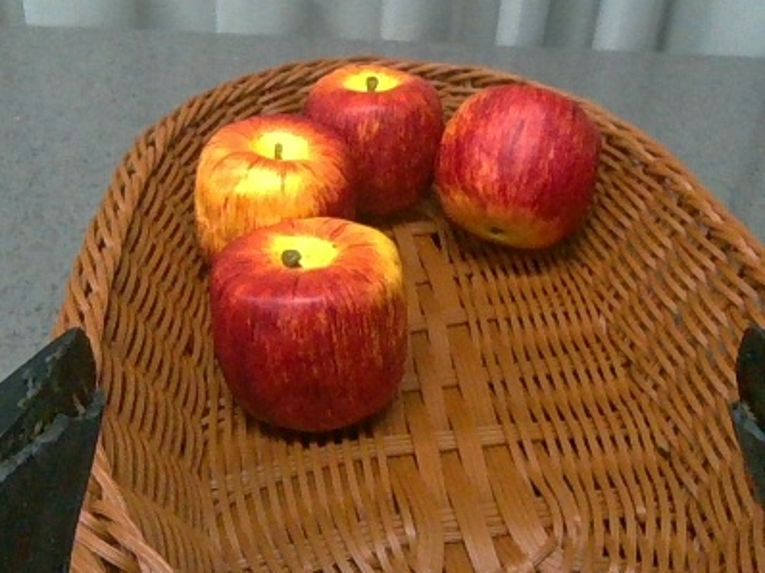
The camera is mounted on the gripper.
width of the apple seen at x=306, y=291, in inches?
2.4 in
